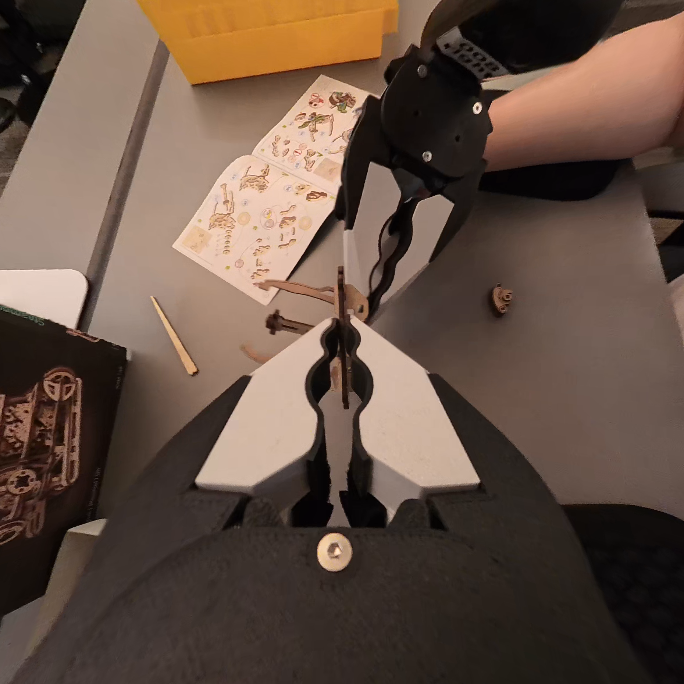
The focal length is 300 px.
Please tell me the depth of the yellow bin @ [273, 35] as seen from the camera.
36.7 cm.
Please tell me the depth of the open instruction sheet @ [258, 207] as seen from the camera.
33.4 cm.
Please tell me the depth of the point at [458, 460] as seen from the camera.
6.8 cm.
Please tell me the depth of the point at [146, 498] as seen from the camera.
6.2 cm.
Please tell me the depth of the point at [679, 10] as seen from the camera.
127.9 cm.
